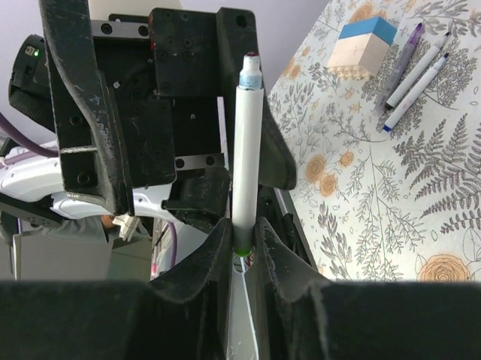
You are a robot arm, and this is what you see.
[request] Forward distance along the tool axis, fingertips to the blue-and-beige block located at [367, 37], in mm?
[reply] 284 mm
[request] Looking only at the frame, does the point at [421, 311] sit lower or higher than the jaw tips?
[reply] lower
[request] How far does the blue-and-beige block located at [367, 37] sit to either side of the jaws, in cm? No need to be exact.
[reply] 14 cm right
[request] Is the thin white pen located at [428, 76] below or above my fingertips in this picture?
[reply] above
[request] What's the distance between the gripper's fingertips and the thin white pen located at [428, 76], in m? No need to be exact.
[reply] 0.27 m
